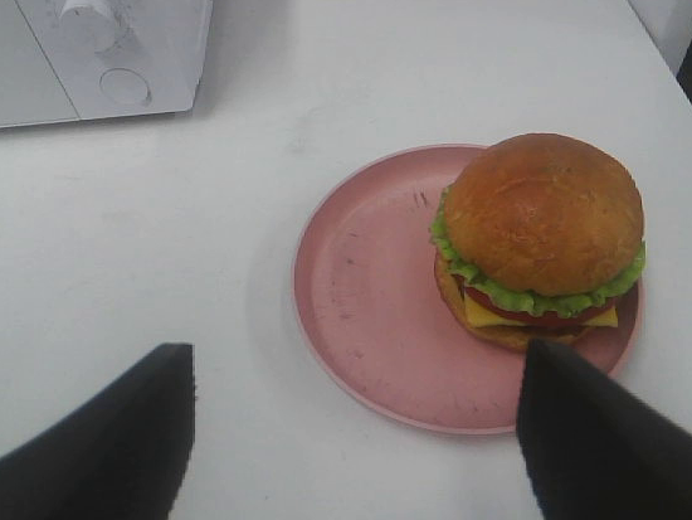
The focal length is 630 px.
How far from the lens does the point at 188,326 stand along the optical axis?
15.71 inches

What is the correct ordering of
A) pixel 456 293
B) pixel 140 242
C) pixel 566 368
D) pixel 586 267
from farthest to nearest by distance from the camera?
pixel 140 242
pixel 456 293
pixel 586 267
pixel 566 368

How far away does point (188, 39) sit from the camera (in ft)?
1.62

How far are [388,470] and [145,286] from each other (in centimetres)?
19.9

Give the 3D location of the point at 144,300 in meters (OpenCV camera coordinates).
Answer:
(-0.131, 0.026, 0.414)

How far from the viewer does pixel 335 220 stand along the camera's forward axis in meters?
0.42

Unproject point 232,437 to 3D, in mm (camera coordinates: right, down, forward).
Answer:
(-62, 97, 354)

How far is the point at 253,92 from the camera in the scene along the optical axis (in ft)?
1.75

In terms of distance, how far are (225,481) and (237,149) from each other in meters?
0.26

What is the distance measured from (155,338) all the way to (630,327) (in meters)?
0.28

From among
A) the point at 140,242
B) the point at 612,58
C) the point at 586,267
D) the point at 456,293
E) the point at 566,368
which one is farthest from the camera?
the point at 612,58

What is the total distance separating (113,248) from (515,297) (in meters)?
0.28

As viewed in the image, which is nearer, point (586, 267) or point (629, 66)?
point (586, 267)

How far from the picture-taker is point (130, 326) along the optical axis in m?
0.40

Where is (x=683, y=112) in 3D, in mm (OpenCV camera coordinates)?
(263, -115, 483)

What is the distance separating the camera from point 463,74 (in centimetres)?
52.7

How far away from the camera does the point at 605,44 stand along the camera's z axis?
21.17 inches

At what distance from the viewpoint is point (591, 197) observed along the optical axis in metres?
0.30

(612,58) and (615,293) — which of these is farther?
(612,58)

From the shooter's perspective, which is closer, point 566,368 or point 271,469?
point 566,368

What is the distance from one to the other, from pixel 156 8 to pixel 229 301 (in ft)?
0.68

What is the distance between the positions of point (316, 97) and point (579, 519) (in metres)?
0.46

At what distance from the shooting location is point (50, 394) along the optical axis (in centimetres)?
37.9
